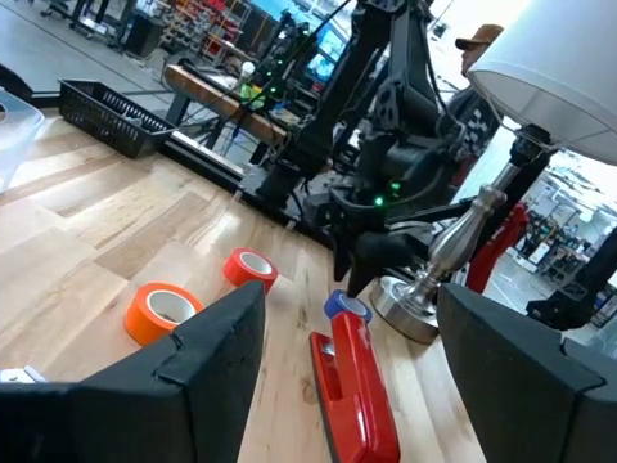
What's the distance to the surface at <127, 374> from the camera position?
0.061 m.
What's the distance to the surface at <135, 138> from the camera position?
0.635 m.
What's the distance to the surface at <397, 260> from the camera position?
0.491 m.
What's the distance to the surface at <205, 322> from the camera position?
0.079 m.
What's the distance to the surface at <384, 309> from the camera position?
0.663 m.
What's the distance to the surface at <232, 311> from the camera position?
0.085 m.
